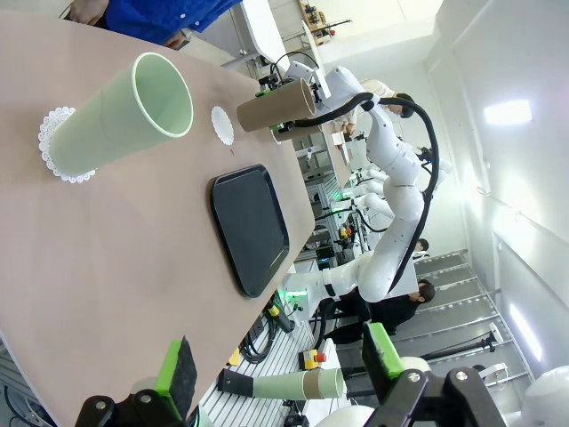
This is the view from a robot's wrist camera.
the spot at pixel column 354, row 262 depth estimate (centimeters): 117.3
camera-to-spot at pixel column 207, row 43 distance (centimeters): 253.9
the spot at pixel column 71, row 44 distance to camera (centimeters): 32.3
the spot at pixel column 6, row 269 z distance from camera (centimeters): 22.1
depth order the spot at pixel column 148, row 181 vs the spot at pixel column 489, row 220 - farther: spot at pixel column 489, row 220
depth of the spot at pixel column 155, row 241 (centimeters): 43.9
